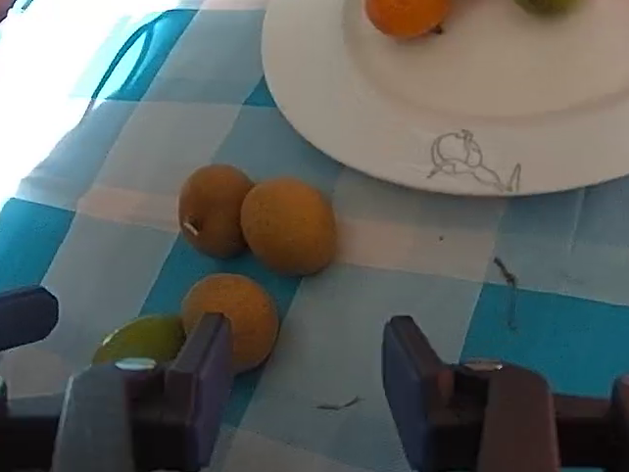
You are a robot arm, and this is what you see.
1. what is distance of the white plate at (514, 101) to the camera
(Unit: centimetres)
21.9
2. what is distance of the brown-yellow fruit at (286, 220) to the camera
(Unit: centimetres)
21.2
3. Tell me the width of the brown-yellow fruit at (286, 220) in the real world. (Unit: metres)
0.029
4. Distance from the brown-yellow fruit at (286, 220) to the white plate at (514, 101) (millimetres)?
79
